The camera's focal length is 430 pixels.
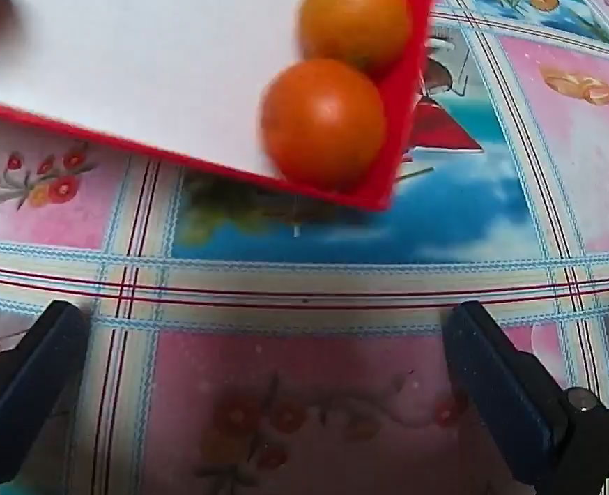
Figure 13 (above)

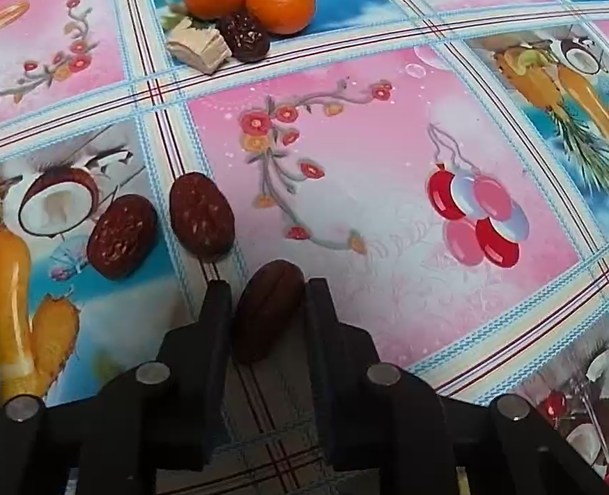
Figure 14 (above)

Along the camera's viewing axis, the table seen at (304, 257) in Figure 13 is 12.7 cm out.
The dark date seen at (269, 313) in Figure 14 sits 12.0 cm from the camera.
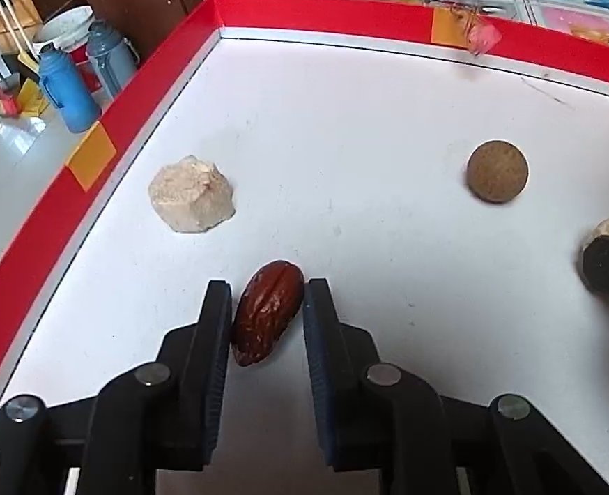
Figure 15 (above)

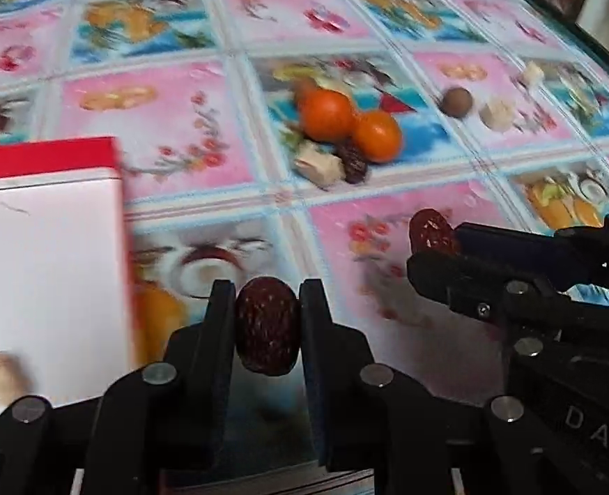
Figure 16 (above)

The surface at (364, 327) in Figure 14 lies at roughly 13.2 cm from the camera.
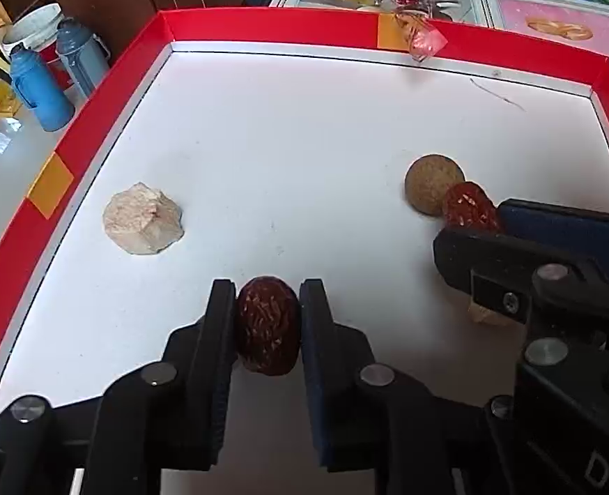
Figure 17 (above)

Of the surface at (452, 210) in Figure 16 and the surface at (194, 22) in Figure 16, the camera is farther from the surface at (194, 22) in Figure 16.
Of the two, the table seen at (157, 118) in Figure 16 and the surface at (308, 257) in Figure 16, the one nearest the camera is the surface at (308, 257) in Figure 16.
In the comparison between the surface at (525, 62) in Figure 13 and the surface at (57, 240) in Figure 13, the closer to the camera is the surface at (57, 240) in Figure 13.
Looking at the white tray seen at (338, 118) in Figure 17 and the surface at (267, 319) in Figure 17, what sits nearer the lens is the surface at (267, 319) in Figure 17.
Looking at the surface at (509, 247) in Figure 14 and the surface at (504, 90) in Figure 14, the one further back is the surface at (504, 90) in Figure 14.
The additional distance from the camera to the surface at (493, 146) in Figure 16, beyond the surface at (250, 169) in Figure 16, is 4.6 cm.
